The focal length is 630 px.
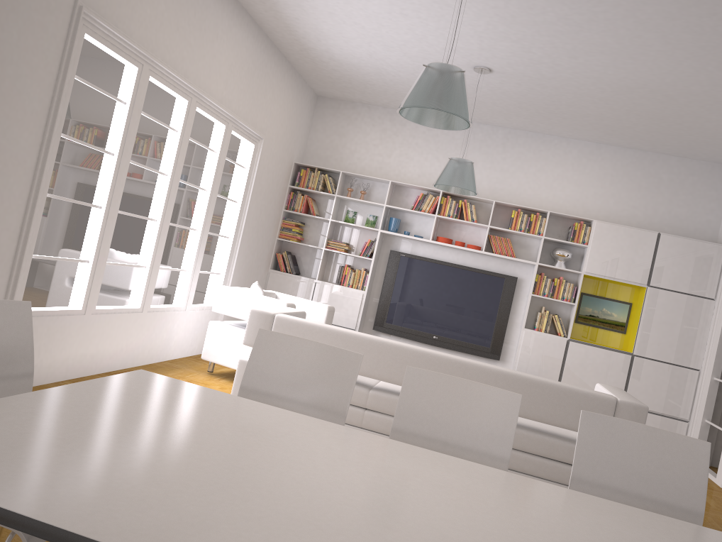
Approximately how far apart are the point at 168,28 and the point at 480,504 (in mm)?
4469

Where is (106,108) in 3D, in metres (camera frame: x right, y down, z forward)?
(-1.82, -1.16, 4.47)

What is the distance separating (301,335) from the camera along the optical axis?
424 centimetres

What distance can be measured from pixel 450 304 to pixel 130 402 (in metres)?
6.40

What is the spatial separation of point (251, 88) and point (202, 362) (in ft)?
9.51

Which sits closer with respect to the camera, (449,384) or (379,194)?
(449,384)

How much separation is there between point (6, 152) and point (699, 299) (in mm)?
7074

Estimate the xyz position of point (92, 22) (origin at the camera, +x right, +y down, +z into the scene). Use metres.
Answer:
(-1.74, -1.61, 4.05)

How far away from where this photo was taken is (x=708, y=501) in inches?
213

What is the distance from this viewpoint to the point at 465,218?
7911 mm

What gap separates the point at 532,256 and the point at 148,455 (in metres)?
7.00

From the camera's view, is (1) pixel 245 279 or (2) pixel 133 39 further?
(1) pixel 245 279

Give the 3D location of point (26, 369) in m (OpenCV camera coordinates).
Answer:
(-1.09, 0.32, 2.06)

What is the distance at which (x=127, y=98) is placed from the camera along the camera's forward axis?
4.66 meters

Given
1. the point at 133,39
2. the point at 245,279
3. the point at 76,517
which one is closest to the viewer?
the point at 76,517

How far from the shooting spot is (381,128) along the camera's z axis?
8.50 metres

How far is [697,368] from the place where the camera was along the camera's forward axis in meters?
7.25

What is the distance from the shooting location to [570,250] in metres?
7.87

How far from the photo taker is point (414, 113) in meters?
3.92

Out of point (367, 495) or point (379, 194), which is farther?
point (379, 194)

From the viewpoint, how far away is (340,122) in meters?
8.61

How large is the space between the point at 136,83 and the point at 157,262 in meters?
1.59

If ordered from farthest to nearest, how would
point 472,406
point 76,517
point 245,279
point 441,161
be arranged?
1. point 441,161
2. point 245,279
3. point 472,406
4. point 76,517
